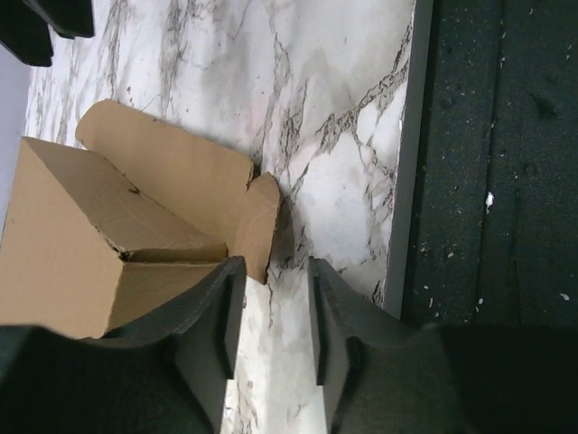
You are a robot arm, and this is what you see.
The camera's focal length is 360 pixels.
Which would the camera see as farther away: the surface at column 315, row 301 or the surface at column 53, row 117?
The surface at column 53, row 117.
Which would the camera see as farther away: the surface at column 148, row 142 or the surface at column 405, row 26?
The surface at column 148, row 142.
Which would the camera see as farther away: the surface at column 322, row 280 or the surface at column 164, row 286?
The surface at column 164, row 286.
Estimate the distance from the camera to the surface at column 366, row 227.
150 millimeters.
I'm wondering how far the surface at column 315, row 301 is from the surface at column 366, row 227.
41 millimeters.
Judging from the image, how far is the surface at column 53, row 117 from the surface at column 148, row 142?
315 millimeters.
